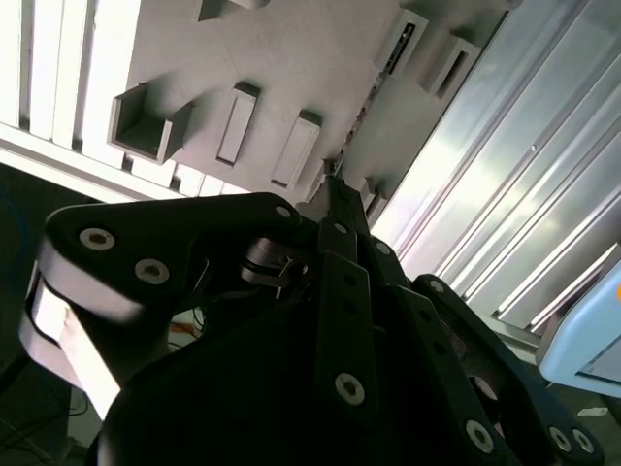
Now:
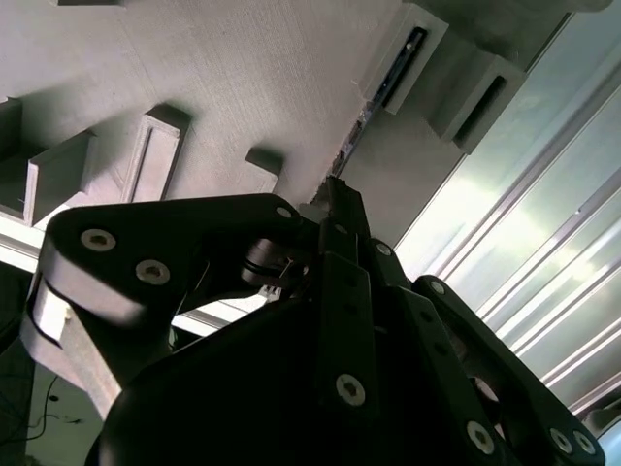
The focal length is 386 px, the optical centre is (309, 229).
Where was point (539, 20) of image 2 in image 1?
[489, 14]
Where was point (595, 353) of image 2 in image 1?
[558, 263]
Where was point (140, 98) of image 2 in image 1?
[226, 78]
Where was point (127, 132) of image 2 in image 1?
[216, 103]
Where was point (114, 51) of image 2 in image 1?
[211, 48]
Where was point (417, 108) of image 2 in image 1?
[412, 76]
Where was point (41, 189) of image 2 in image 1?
[168, 139]
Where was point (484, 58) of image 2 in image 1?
[453, 40]
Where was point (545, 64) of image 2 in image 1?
[497, 43]
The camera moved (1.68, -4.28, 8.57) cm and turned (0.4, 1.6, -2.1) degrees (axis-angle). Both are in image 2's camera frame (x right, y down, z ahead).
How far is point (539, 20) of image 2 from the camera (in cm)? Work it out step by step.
Same point in image 1: (489, 14)
Lens distortion: small
Corrected for the turn = (489, 14) rotated by (-0.4, -1.6, 2.1) degrees = (483, 27)
Shift in x = 483 - 539 = -56 px
Pixels from centre = 483 - 309 = 174 px
Depth = (focal length * move right - pixels from centre * move ahead) / shift = (386 * 1.68 - 174 * 8.57) / (-56) = (648.48 - 1491.18) / (-56) = -842.7 / (-56) = 15.0 cm
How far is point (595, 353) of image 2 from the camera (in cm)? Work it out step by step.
Same point in image 1: (558, 263)
Lens distortion: small
Corrected for the turn = (558, 263) rotated by (-0.4, -1.6, 2.1) degrees = (542, 274)
Shift in y = 274 - 353 = -79 px
Pixels from centre = 274 - 229 = 45 px
Depth = (focal length * move down - pixels from centre * move ahead) / shift = (386 * (-4.28) - 45 * 8.57) / (-79) = (-1652.08 - 385.65) / (-79) = -2037.73 / (-79) = 25.8 cm
